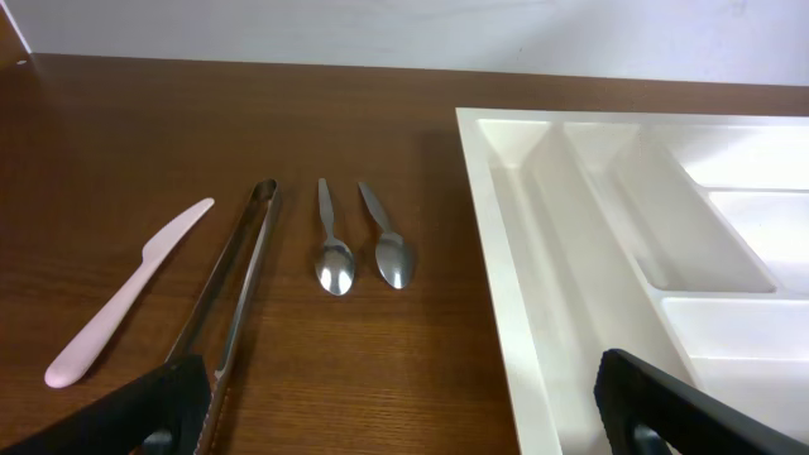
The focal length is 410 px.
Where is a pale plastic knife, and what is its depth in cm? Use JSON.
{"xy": [73, 360], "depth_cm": 23.9}
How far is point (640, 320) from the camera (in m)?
0.238
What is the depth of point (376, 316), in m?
0.275
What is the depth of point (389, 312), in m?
0.278
